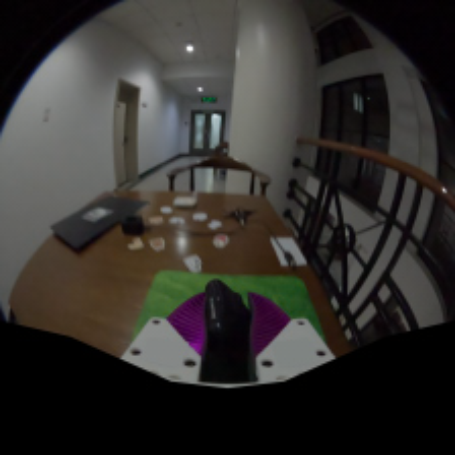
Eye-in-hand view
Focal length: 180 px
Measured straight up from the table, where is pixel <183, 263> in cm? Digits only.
0.0
